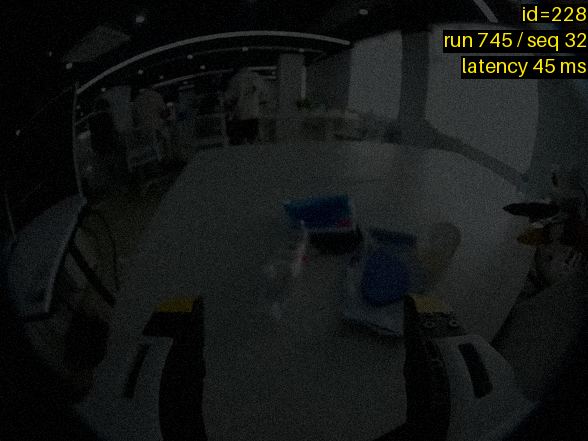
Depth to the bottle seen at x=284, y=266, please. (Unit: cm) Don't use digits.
twenty-three centimetres
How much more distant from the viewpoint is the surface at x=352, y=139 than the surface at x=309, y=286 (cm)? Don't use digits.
two hundred twenty-four centimetres
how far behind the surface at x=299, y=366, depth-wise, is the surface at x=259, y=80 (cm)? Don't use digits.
one hundred ninety-five centimetres
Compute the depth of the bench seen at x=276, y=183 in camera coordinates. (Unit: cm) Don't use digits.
fifty-seven centimetres
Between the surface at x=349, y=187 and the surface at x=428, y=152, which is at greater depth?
the surface at x=428, y=152
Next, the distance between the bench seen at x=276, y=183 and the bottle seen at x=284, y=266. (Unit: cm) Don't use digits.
thirty-eight centimetres
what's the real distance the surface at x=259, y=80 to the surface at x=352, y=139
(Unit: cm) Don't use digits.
one hundred fifty-two centimetres
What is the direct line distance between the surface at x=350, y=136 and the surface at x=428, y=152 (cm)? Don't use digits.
one hundred forty-nine centimetres
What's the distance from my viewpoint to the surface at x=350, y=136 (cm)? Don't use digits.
two hundred fifty-three centimetres
